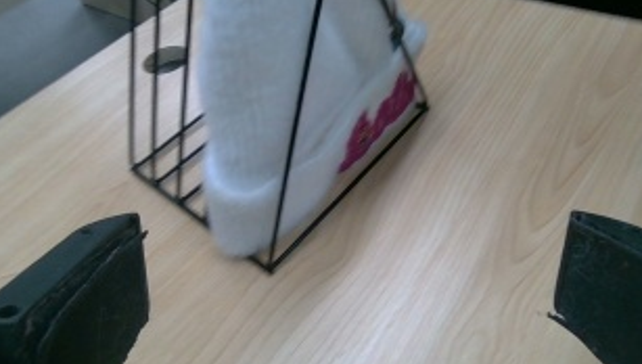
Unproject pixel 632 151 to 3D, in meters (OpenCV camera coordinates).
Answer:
(0.219, -0.021, 0.329)

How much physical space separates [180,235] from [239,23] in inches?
6.70

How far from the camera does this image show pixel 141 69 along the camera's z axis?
1.516ft

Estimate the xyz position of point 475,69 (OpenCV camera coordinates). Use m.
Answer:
(0.135, -0.097, 0.407)

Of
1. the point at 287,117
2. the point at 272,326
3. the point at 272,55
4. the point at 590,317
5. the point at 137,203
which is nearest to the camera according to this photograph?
the point at 590,317

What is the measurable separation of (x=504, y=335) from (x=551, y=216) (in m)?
0.093

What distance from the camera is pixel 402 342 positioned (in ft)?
0.832

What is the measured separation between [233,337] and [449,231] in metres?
0.153

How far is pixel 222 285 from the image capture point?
0.944 ft

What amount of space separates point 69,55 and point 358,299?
1729 mm

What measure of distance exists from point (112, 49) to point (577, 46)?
465 mm

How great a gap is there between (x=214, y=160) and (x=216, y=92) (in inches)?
1.70

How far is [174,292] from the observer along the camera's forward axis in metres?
0.288

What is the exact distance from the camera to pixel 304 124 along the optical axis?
25.5 cm

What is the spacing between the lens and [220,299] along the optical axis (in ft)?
0.920

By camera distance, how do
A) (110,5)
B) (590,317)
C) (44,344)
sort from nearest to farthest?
1. (44,344)
2. (590,317)
3. (110,5)

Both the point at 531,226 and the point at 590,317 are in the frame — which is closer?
the point at 590,317

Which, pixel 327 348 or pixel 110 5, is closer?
pixel 327 348

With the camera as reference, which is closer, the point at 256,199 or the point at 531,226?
the point at 256,199

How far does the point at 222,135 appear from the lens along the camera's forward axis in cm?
23.6

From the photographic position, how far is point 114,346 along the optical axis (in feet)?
0.247

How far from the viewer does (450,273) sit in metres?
0.280

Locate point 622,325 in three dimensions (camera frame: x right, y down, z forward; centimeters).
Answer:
(5.1, 2.4, 7.8)
